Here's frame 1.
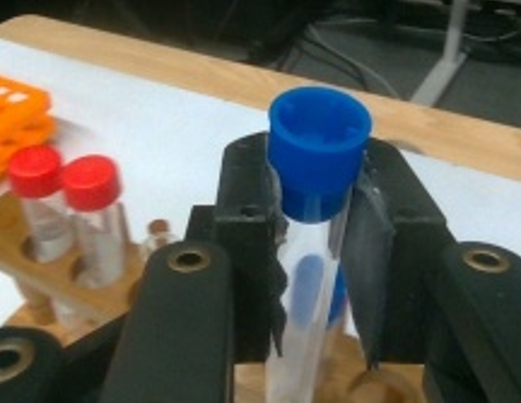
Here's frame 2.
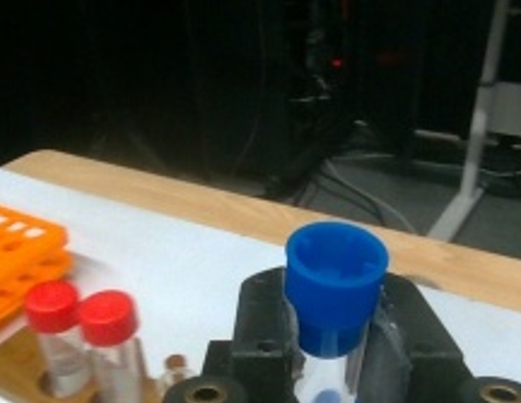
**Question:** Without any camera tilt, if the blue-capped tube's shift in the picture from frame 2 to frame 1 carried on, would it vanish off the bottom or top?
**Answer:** Top.

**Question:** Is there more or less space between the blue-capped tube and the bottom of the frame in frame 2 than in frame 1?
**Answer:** Less.

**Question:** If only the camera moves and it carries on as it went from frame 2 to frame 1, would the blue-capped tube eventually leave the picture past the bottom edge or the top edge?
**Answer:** The top edge.

